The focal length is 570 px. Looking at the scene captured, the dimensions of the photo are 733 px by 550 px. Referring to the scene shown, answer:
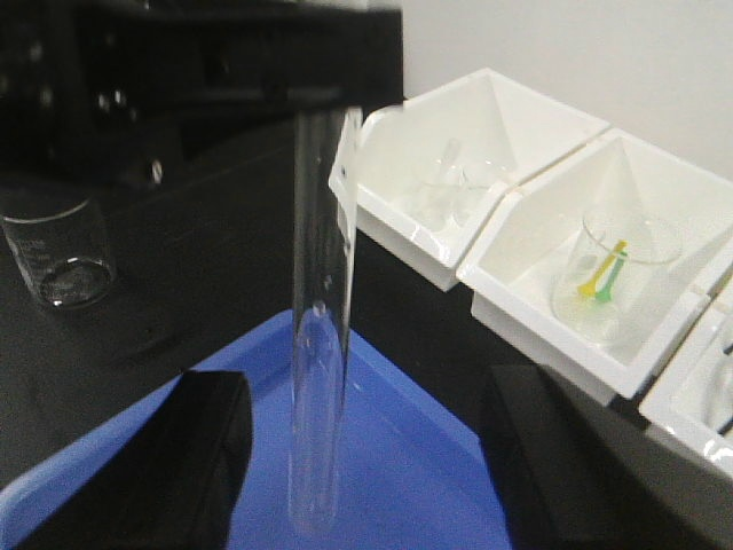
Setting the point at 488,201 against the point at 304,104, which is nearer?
the point at 304,104

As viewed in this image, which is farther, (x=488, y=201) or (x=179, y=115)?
(x=488, y=201)

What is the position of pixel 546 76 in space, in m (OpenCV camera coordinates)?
(0.202, -0.209, 0.653)

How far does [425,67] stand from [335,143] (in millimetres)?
686

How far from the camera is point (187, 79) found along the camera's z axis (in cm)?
11.7

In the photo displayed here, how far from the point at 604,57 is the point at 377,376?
1.377 ft

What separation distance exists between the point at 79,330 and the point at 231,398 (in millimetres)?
413

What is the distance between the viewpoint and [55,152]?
111 millimetres

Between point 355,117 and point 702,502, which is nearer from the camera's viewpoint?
point 702,502

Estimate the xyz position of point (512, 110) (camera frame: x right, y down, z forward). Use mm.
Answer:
(159, -166, 634)

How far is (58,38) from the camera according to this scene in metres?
0.102

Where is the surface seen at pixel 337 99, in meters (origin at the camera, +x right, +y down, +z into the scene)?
(-0.007, -0.034, 0.122)

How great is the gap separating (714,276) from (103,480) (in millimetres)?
430

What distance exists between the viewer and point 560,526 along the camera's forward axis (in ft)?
0.241

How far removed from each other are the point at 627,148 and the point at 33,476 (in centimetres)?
54.8

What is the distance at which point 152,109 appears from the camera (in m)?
0.117

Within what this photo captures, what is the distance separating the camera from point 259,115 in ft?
0.405

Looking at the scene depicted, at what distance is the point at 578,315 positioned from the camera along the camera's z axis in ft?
1.636

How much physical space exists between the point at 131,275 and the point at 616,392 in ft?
1.350

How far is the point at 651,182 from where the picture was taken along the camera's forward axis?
21.55 inches

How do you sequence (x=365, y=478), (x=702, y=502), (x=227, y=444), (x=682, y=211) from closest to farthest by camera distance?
(x=702, y=502) < (x=227, y=444) < (x=365, y=478) < (x=682, y=211)

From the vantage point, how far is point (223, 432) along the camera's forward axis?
0.094 m

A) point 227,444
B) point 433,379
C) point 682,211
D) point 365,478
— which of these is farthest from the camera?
point 682,211
